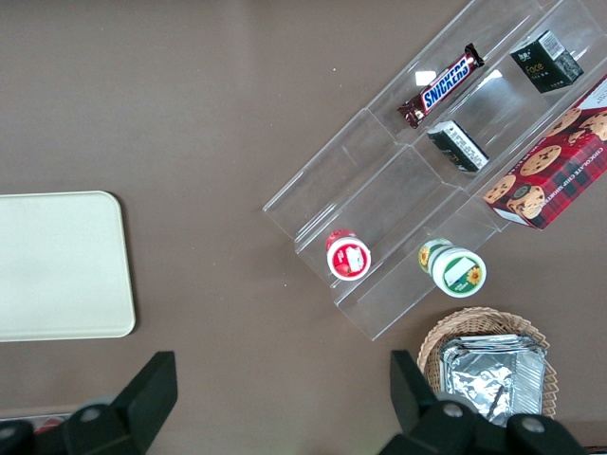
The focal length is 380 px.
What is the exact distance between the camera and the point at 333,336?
2.151ft

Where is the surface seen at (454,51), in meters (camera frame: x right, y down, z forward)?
(0.218, -0.260, 0.567)

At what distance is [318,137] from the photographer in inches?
23.53

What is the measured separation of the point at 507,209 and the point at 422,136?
0.621 feet

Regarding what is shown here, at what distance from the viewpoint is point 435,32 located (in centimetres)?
56.7

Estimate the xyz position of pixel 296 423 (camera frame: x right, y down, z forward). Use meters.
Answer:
(-0.023, 0.360, 0.684)

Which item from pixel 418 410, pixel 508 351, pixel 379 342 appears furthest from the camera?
pixel 379 342

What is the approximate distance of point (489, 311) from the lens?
619 millimetres

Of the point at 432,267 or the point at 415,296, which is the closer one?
the point at 432,267

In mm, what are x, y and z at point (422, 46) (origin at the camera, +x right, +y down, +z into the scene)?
(171, -269, 571)

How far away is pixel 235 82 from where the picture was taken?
23.04 inches

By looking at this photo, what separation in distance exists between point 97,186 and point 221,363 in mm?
367

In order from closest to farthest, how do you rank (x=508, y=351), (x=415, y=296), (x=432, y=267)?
(x=432, y=267) → (x=415, y=296) → (x=508, y=351)

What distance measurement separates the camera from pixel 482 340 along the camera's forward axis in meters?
0.604

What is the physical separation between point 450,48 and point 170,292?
59.5 cm

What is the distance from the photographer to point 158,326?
0.660 meters

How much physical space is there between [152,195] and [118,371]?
0.328 meters

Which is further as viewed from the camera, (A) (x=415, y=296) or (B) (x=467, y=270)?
(A) (x=415, y=296)

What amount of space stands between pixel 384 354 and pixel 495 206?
1.062 feet

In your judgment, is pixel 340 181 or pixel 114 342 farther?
pixel 114 342

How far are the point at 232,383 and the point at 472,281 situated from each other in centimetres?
47.6

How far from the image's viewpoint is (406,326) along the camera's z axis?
0.654 metres

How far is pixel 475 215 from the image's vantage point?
53.4 cm
